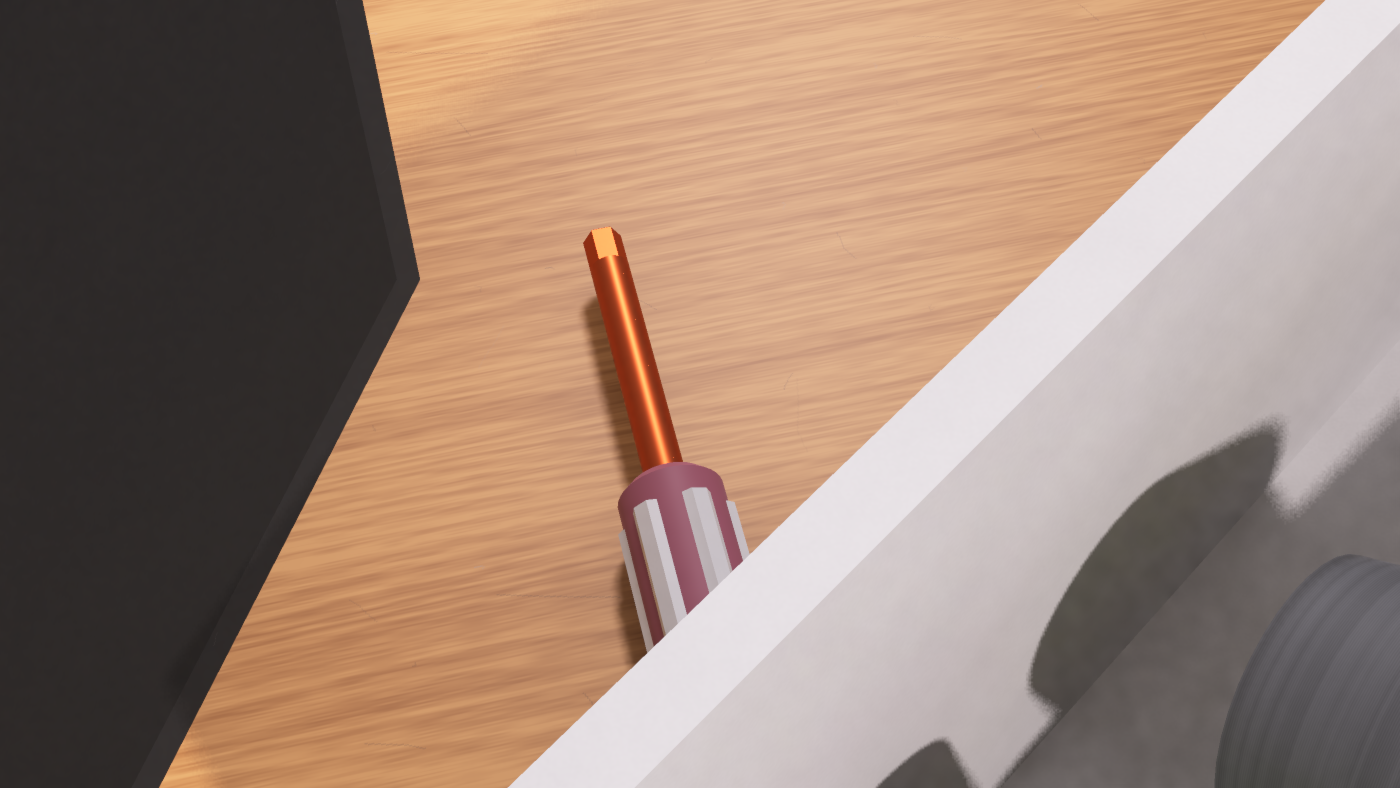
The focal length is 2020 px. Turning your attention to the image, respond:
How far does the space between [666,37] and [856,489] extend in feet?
1.018

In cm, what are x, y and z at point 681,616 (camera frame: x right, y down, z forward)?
(-0.4, 4.7, 42.6)

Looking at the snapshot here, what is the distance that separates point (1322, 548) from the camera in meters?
0.458

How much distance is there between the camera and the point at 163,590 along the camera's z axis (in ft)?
1.036

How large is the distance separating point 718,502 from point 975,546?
0.147 metres

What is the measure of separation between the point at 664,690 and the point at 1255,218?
13.1 cm

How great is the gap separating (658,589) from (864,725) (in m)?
0.123

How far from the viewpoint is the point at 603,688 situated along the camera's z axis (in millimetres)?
444

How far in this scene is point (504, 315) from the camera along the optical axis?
1.654 feet

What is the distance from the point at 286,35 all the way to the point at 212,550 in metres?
0.085

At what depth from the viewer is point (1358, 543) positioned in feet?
1.505

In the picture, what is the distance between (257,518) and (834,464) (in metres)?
0.170

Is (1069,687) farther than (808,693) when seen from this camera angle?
Yes

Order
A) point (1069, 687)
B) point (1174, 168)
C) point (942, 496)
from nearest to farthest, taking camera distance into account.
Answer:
point (942, 496), point (1174, 168), point (1069, 687)

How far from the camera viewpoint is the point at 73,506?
11.06 inches

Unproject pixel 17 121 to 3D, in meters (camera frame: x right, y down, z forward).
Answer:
(-0.082, -0.033, 0.243)

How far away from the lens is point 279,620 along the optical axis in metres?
0.455

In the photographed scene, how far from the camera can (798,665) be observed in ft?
0.885

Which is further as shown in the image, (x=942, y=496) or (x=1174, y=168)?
(x=1174, y=168)

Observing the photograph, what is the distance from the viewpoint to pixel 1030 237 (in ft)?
1.693

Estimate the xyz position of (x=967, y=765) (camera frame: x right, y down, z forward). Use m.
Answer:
(0.051, 0.071, 0.388)

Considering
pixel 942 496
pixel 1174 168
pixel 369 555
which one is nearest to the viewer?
pixel 942 496
